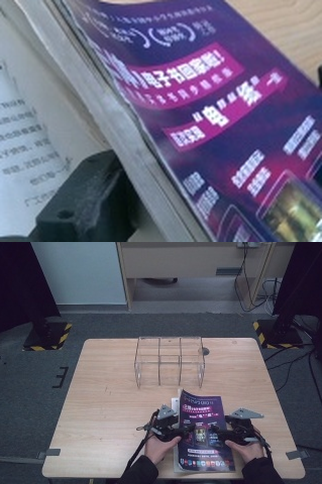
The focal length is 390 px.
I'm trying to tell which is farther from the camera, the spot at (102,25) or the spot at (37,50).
The spot at (102,25).

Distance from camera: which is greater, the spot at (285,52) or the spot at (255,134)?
The spot at (285,52).

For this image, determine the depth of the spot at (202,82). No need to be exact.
18 cm.

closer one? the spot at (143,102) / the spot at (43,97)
The spot at (43,97).

